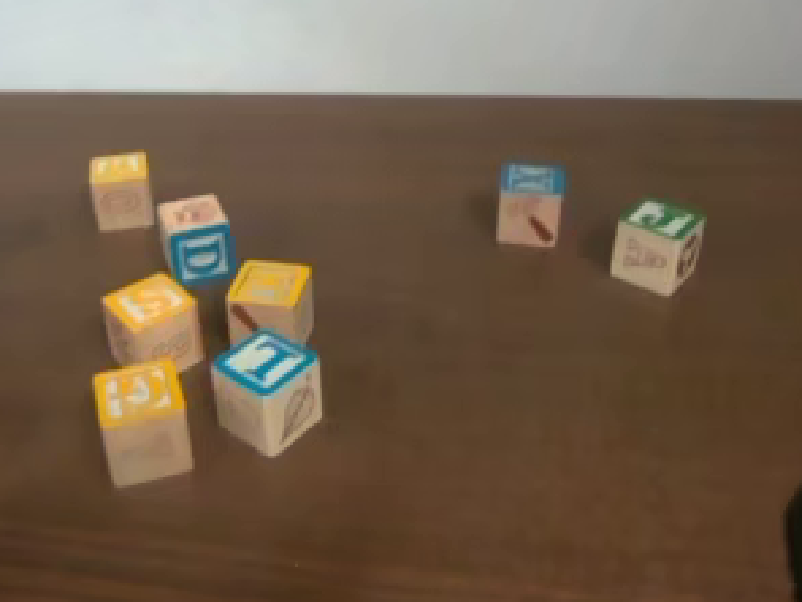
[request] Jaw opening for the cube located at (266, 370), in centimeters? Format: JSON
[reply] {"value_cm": 4.5}
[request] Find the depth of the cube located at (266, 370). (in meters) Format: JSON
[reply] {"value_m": 0.329}
